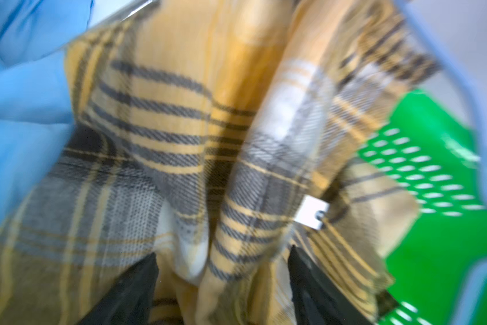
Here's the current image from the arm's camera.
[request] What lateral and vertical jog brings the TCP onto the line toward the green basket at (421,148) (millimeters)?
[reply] 118 mm to the right, 35 mm up
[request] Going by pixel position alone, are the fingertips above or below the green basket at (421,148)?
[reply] below
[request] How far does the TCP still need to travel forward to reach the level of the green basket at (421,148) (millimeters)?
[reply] 42 mm
